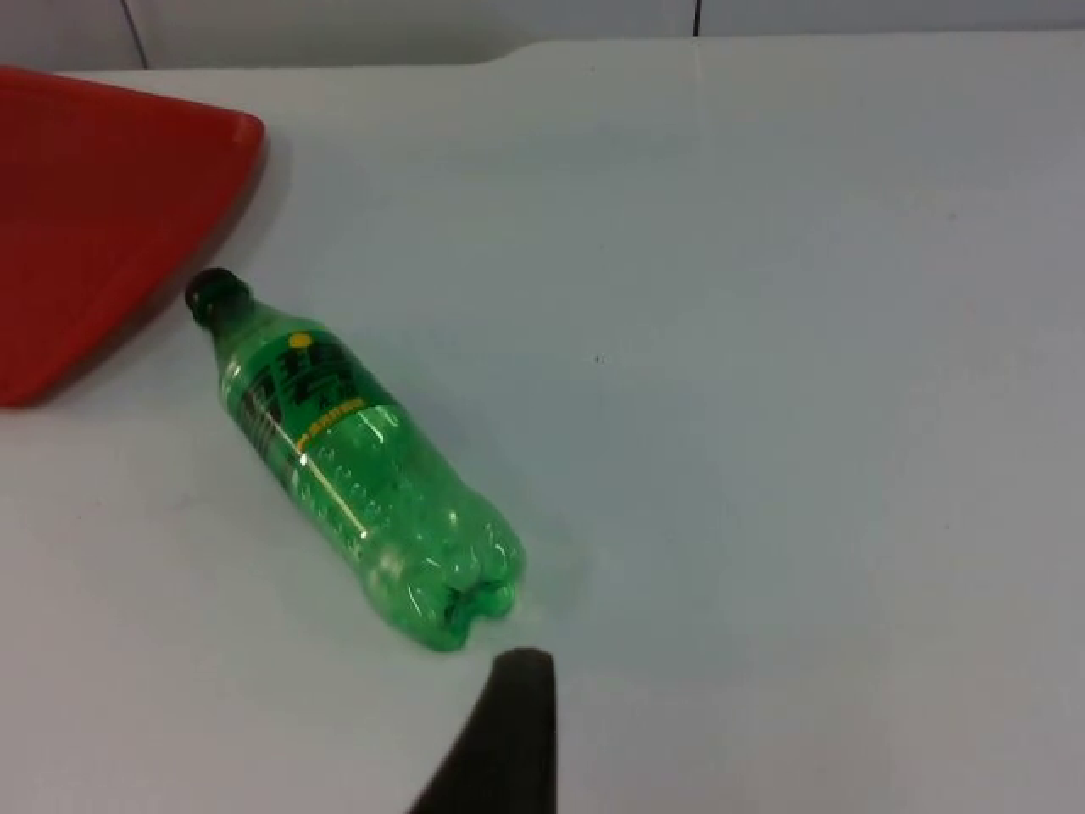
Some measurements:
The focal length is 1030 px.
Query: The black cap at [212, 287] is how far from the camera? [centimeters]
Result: 52.6 cm
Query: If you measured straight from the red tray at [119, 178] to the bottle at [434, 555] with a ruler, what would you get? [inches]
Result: 14.6 in
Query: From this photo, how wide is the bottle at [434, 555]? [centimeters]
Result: 6.2 cm
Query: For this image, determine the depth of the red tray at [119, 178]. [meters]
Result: 0.638 m
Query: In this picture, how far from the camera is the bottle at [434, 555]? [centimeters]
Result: 41.5 cm
